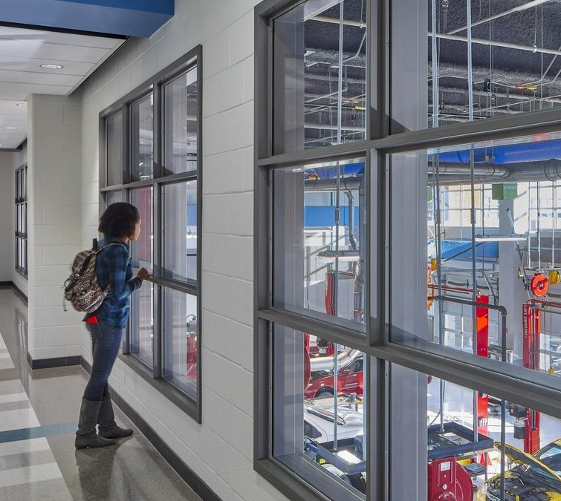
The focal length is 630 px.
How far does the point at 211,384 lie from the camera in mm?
3061

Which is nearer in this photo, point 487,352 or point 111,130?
point 487,352

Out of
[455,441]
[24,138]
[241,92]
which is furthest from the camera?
[24,138]

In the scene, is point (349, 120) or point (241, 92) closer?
point (349, 120)

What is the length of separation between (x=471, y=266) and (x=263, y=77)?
1.28 meters

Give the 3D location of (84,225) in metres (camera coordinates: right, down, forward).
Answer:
(-1.87, -0.24, 5.95)

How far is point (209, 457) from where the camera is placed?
3071 millimetres

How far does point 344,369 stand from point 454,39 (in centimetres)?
110

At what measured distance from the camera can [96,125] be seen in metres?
5.36

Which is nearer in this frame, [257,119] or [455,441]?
[455,441]

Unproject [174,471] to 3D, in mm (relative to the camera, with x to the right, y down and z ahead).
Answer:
(-589, 1235, 3497)

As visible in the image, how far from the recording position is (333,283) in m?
2.26

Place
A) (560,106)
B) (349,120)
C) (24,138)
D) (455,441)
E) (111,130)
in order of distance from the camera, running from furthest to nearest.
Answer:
(24,138)
(111,130)
(349,120)
(455,441)
(560,106)

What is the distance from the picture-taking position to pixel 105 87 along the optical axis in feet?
16.6

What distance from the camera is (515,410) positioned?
1.51 meters

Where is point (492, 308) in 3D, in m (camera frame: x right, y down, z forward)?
(0.51, 0.14, 1.57)

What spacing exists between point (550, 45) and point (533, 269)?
478mm

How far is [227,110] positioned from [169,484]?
1.97 meters

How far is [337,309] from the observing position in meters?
2.24

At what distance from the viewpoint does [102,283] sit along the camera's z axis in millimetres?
3749

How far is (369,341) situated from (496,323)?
44 centimetres

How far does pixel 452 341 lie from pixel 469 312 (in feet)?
0.37

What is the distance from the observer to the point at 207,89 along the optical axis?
9.99ft
